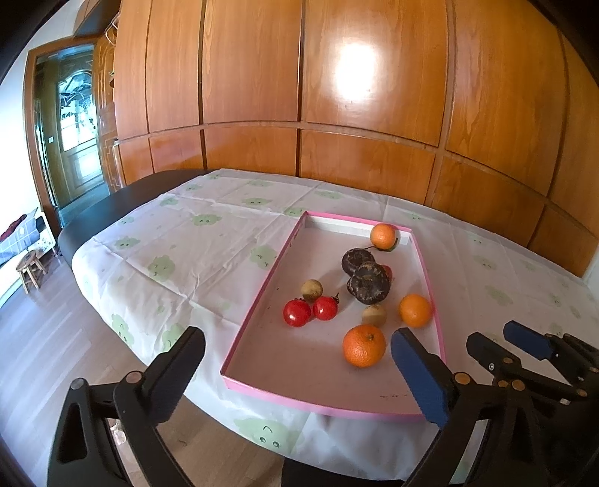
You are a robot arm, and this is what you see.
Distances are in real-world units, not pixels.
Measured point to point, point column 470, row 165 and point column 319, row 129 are 16.4 in apart.
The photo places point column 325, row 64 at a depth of 16.8 in.
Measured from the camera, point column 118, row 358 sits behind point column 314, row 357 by 21.7 in.
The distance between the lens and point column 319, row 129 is 21.5 in.
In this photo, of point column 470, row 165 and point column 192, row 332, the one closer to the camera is point column 192, row 332.
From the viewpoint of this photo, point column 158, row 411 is 2.2 in away.
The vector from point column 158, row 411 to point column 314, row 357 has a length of 6.4 in.
